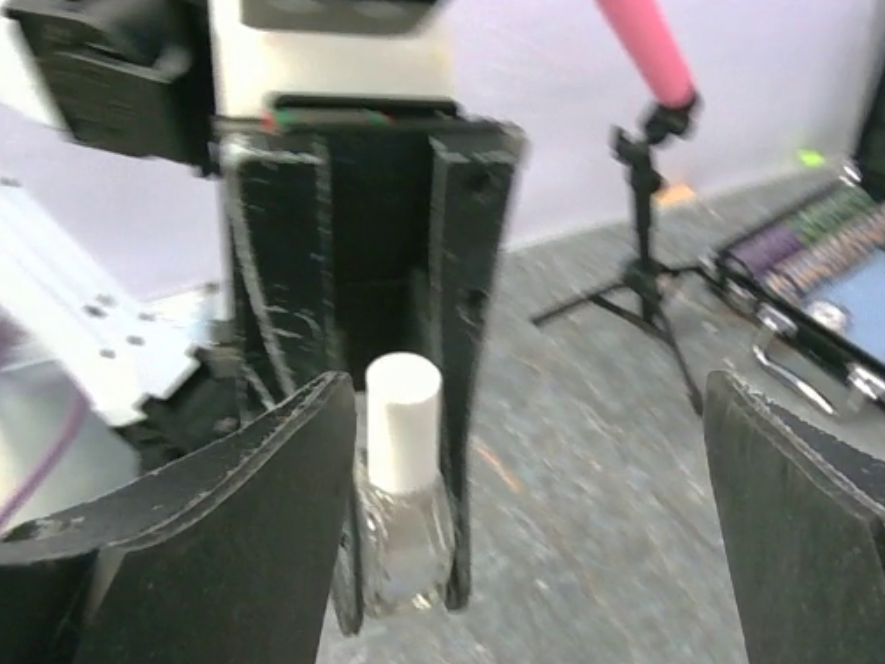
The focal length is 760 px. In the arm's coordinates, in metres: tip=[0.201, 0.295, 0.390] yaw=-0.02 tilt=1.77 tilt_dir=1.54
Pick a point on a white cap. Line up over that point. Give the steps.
White cap: at (404, 382)
Where the gripper would land: below the picture
Gap right in the picture ≈ -0.029 m
Gap up in the picture ≈ 0.012 m
Picture right, in the arm's axes = (cos(yaw), sin(yaw)) = (cos(-0.02), sin(-0.02)) = (1.000, -0.020)
Picture up, in the arm's axes = (-sin(yaw), cos(yaw)) = (0.020, 1.000)
Move = gap right · picture right + gap up · picture up = -0.029 · (1.000, -0.020) + 0.012 · (0.020, 1.000) = (-0.029, 0.013) m
Target = tip + move = (0.201, 0.295) + (-0.029, 0.013) = (0.172, 0.308) m
Length of the move = √((-0.029)² + 0.013²) = 0.032 m
Lined up already (within 0.02 m)? 0.032 ≥ 0.02, so no
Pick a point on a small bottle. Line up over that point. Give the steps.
Small bottle: at (401, 487)
Where the gripper would land: below the picture
Gap right in the picture ≈ -0.034 m
Gap up in the picture ≈ 0.004 m
Picture right, in the arm's axes = (cos(yaw), sin(yaw)) = (cos(-0.02), sin(-0.02)) = (1.000, -0.020)
Picture up, in the arm's axes = (-sin(yaw), cos(yaw)) = (0.020, 1.000)
Move = gap right · picture right + gap up · picture up = -0.034 · (1.000, -0.020) + 0.004 · (0.020, 1.000) = (-0.034, 0.005) m
Target = tip + move = (0.201, 0.295) + (-0.034, 0.005) = (0.167, 0.300) m
Length of the move = √((-0.034)² + 0.005²) = 0.034 m
Lined up already (within 0.02 m)? 0.034 ≥ 0.02, so no
